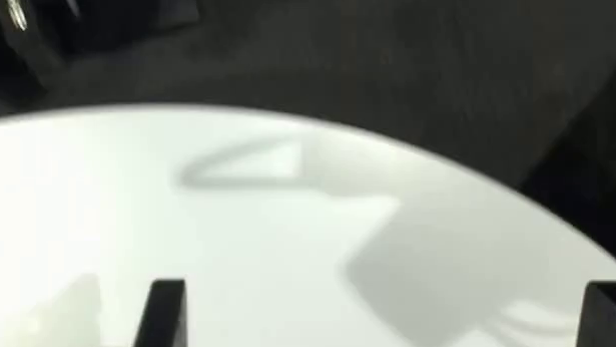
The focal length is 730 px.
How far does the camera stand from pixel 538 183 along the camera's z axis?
51.82 inches

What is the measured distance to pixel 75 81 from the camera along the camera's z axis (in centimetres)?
115.6

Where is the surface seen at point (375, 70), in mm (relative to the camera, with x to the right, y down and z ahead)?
(110, -171, 1248)

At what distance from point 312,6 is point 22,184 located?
857 millimetres

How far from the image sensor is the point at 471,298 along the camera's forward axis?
495 millimetres

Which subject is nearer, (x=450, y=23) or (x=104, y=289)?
(x=104, y=289)

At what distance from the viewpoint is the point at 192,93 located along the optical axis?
1189 mm

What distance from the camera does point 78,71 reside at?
3.797ft

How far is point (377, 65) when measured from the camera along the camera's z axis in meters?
1.25

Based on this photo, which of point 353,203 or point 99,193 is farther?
point 353,203

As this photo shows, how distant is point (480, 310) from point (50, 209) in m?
0.29

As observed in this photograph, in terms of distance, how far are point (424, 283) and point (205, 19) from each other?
80.9cm

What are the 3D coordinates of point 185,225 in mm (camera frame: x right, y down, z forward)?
(-77, 32, 453)

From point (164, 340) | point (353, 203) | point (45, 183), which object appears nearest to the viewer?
point (164, 340)

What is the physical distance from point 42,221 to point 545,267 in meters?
0.33

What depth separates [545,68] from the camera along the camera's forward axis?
131.1 cm

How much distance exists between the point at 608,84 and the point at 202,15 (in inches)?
28.10

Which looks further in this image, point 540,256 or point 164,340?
point 540,256

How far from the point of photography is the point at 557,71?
4.318 feet

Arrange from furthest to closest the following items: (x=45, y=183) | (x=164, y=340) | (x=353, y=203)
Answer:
(x=353, y=203) → (x=45, y=183) → (x=164, y=340)

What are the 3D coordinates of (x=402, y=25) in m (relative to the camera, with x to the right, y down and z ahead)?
(0.154, -0.246, 1.255)

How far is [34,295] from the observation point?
437mm

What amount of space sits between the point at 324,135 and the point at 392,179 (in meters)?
0.05
